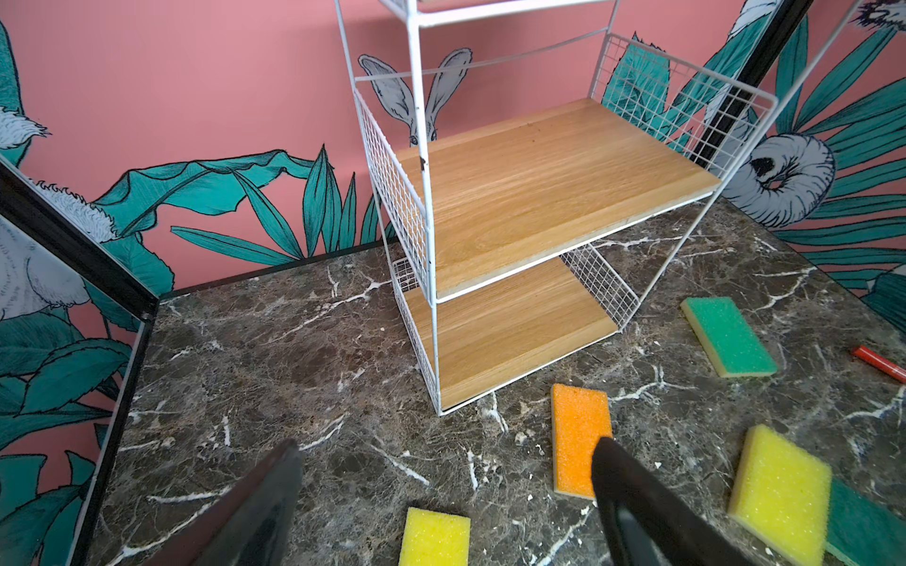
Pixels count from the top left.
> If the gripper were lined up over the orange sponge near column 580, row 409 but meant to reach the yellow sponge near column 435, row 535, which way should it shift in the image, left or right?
Left.
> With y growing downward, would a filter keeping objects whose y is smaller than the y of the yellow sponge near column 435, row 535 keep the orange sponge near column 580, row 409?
Yes.
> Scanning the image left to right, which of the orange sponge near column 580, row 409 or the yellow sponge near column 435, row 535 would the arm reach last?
The orange sponge.
